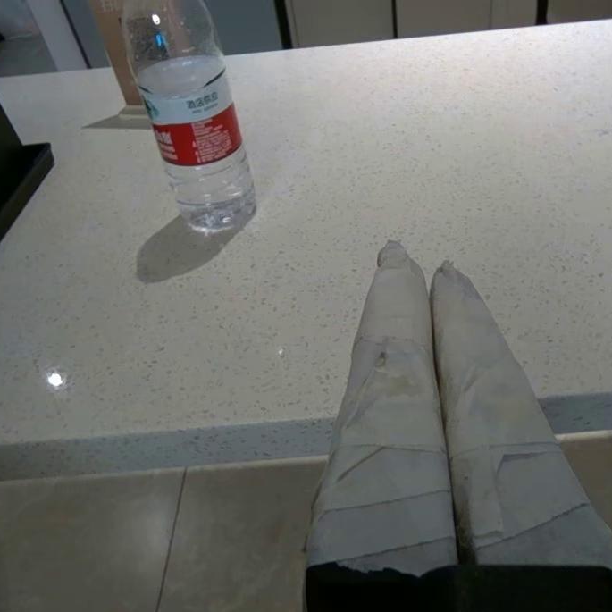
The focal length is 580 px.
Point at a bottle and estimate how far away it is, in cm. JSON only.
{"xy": [166, 25], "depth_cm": 37.1}
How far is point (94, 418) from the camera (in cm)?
34.2
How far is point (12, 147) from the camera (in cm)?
53.7
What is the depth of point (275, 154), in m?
0.553
